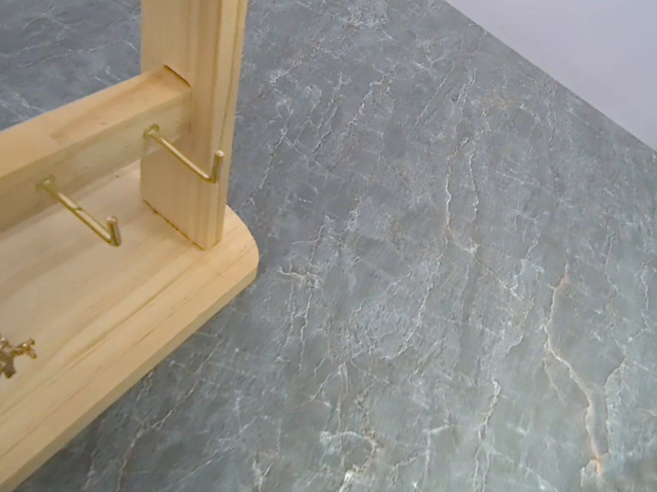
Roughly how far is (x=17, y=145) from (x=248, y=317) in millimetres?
121

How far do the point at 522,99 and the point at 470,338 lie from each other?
27.3 centimetres

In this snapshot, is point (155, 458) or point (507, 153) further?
point (507, 153)

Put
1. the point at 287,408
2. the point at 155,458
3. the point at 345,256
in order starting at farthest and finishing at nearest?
the point at 345,256 > the point at 287,408 > the point at 155,458

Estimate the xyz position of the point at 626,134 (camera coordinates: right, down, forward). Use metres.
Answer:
(0.305, -0.107, 0.480)

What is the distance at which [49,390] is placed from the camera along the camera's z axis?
21.0 cm

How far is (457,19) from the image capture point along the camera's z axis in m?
0.52

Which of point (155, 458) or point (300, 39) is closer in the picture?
point (155, 458)

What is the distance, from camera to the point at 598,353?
0.977ft

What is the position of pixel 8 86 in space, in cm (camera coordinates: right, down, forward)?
(-17.2, -8.1, 31.3)

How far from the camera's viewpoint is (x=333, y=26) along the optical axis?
1.457ft

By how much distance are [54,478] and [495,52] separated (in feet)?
1.58

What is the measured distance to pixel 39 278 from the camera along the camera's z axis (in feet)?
0.78

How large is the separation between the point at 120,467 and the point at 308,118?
0.776 ft

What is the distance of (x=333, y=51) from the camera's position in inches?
16.58

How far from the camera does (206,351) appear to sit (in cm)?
24.4

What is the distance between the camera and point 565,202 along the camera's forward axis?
1.257 ft
